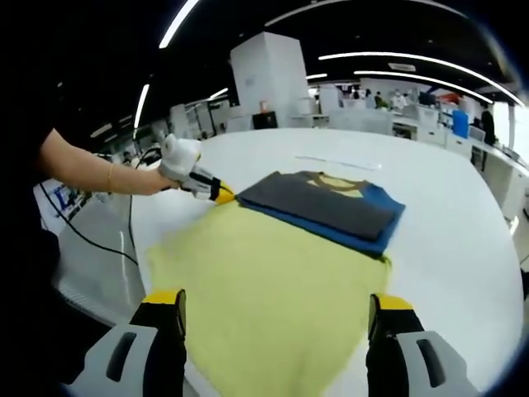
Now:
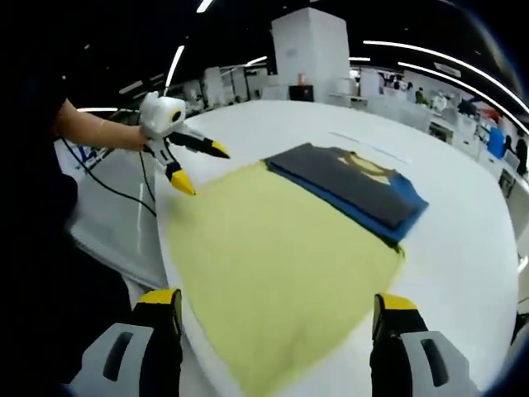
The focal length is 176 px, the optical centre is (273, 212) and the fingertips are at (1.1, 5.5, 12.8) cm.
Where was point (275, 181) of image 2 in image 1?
[248, 216]
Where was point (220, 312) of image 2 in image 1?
[217, 354]
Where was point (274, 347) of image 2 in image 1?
[279, 378]
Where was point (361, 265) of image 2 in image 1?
[348, 284]
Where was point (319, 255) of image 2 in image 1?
[304, 284]
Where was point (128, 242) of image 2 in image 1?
[116, 296]
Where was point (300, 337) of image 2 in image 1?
[303, 364]
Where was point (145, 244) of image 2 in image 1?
[133, 296]
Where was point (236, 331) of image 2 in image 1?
[237, 369]
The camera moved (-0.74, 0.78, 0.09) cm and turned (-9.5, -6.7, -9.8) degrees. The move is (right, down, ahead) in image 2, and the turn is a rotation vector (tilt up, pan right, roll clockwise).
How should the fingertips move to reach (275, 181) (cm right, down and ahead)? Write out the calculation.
Match in image 1: (248, 216)
Lens distortion: small
Corrected for the turn = (248, 216) rotated by (9.5, 6.7, 9.8) degrees = (271, 184)
Parallax in x = 271 - 275 = -4 px, too small to triangulate
Estimated depth ≈ 33.4 cm
Right of the camera = (x - centre x) * depth / focal length = (275 - 273) * 33.4 / 176 = 0.4 cm
Down from the camera = (y - centre y) * depth / focal length = (181 - 212) * 33.4 / 176 = -5.9 cm
From the fingertips = (right, down, depth) - fingertips = (0.4, -5.9, 33.4) - (1.1, 5.5, 12.8) = (-0.7, -11.4, 20.6) cm
Would the fingertips close on that exact spot? no
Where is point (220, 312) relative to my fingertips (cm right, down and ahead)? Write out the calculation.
Match in image 1: (217, 354)
Lens distortion: too large to triangulate
Estimated depth ≈ 16.1 cm
Right of the camera ≈ -5.7 cm
Down from the camera ≈ 10.7 cm
From the fingertips = (right, down, depth) - fingertips = (-5.7, 10.7, 16.1) - (1.1, 5.5, 12.8) = (-6.8, 5.2, 3.3) cm
Would the fingertips close on that exact spot? no
